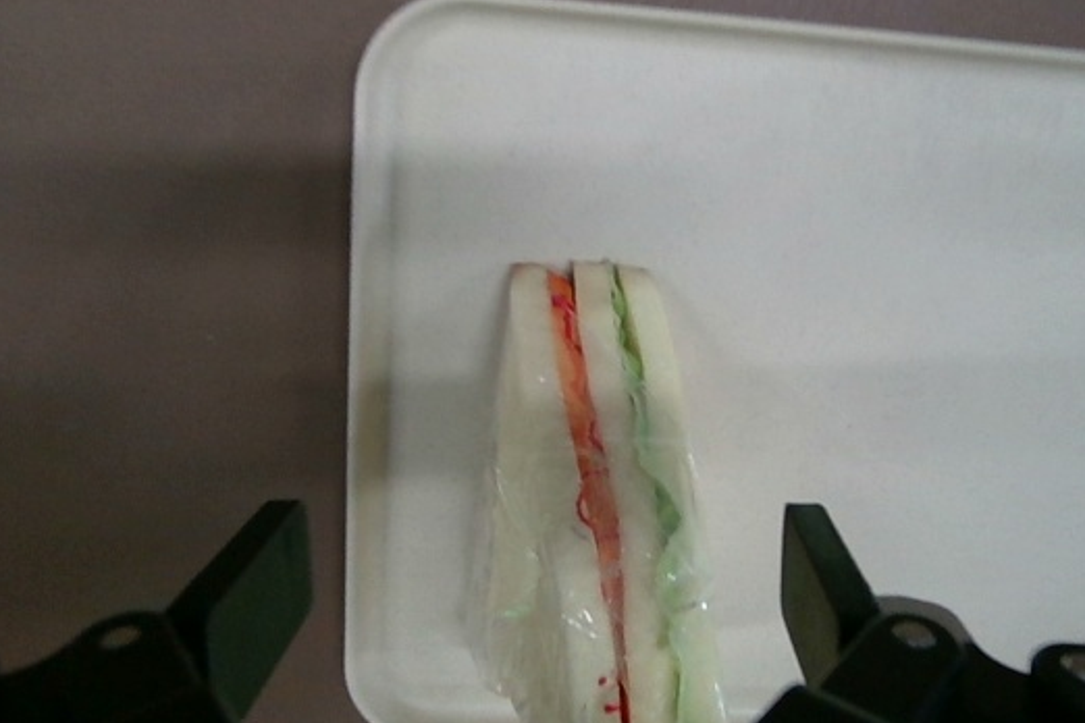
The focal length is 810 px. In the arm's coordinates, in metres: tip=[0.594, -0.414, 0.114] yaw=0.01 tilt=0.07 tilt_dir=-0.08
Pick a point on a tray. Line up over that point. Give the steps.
Tray: pixel (982, 266)
Spot straight below the gripper: (551, 384)
Gap right in the image ≈ 0.151 m
Gap up in the image ≈ 0.025 m
Image right, in the arm's axes = (cos(yaw), sin(yaw)) = (cos(0.01), sin(0.01)) = (1.000, 0.010)
Image up, in the arm's axes = (-sin(yaw), cos(yaw)) = (-0.010, 1.000)
Move = gap right × image right + gap up × image up = 0.151 × (1.000, 0.010) + 0.025 × (-0.010, 1.000) = (0.151, 0.027) m
Target = tip + move = (0.594, -0.414) + (0.151, 0.027) = (0.745, -0.387) m
Length of the move = √(0.151² + 0.027²) = 0.153 m
Lined up before the move (within 0.02 m)? 0.153 ≥ 0.02, so no
